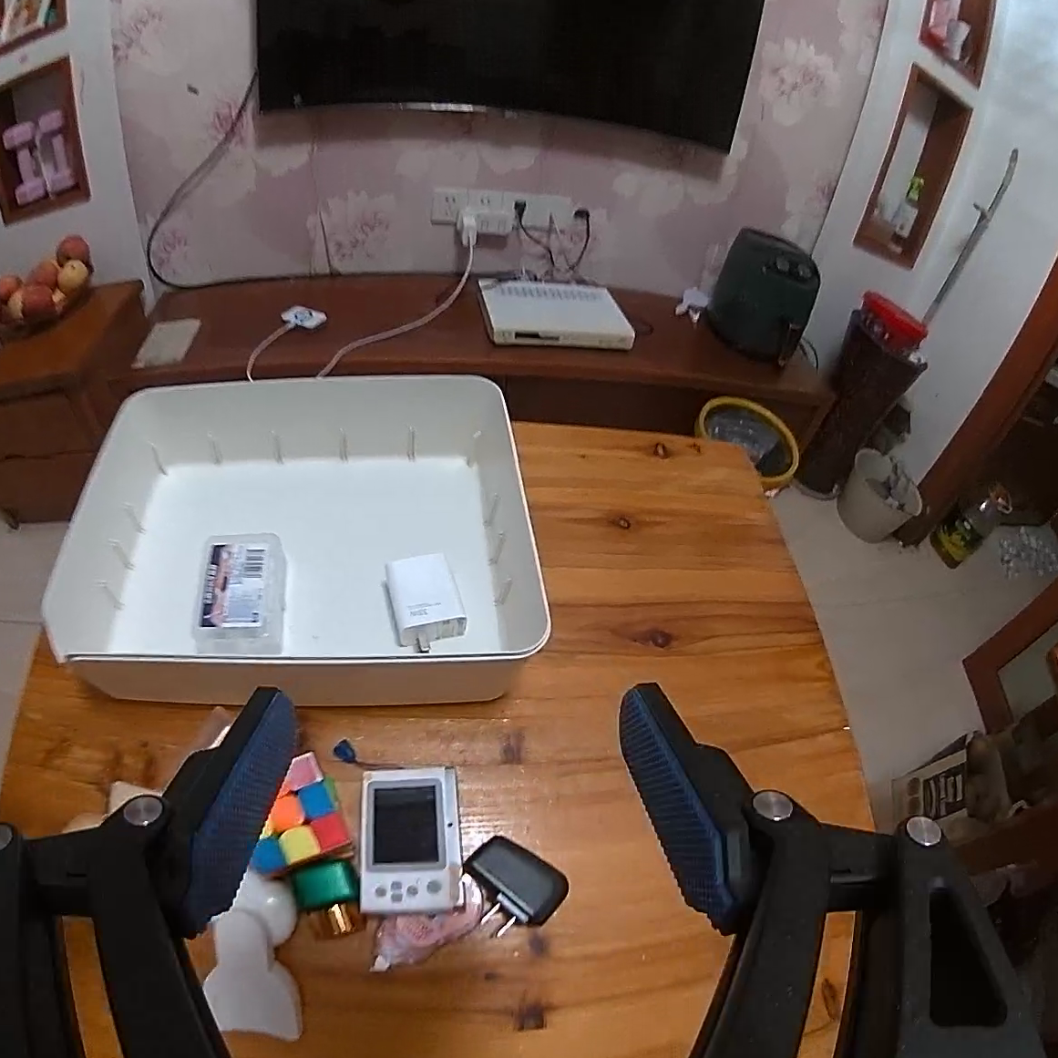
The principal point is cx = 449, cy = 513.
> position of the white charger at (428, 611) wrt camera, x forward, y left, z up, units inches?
(14.3, 0.8, -1.7)
